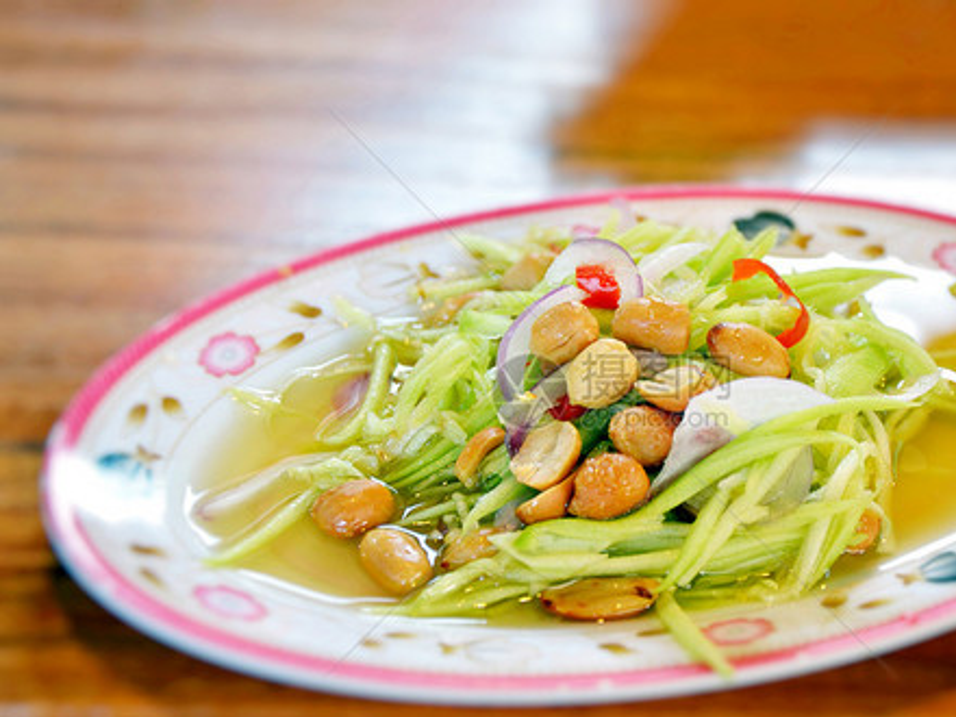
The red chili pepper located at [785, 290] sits 41 centimeters from the camera.
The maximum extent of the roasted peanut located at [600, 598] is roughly 2 centimeters.
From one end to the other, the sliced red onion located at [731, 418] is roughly 4 centimeters.
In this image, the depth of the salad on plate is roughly 37 centimeters.
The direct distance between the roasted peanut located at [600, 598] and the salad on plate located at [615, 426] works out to 4 centimeters.
